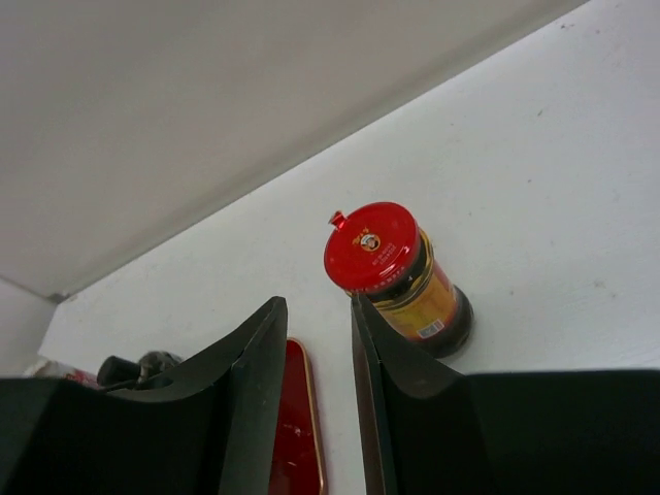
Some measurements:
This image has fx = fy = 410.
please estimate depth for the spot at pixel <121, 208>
698mm
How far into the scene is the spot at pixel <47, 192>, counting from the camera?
653mm
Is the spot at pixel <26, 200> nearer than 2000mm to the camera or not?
yep
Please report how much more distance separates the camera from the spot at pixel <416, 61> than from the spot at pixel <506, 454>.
505mm
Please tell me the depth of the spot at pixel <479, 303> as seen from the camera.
340mm
